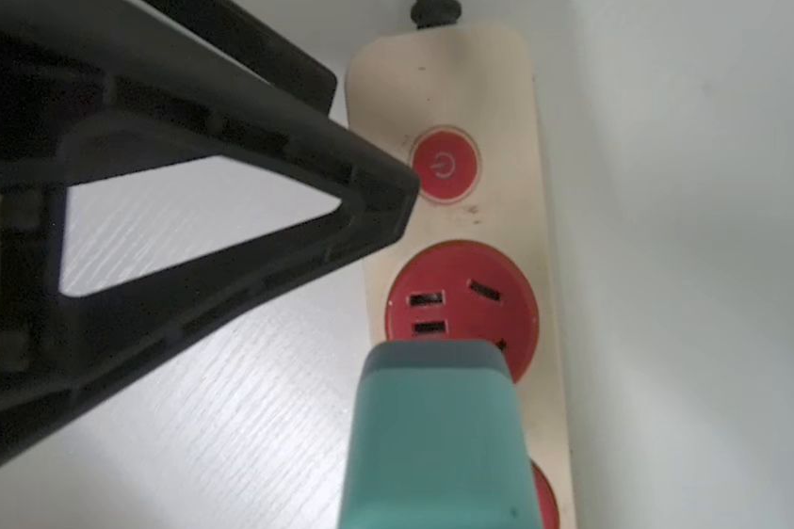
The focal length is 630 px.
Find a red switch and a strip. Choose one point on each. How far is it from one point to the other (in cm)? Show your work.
Red switch: at (445, 166), depth: about 15.8 cm
Strip: at (516, 106), depth: about 15.7 cm
Difference across the image: about 2.2 cm
Depth difference = 15.8 - 15.7 = 0.1 cm
Total distance = sqrt(difference across the image^2 + depth difference^2) = sqrt(2.2^2 + 0.1^2) = 2.2 cm
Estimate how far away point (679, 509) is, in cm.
17.4
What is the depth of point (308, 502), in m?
0.190
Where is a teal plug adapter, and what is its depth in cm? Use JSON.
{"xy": [439, 480], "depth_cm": 8.2}
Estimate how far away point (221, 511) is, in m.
0.194
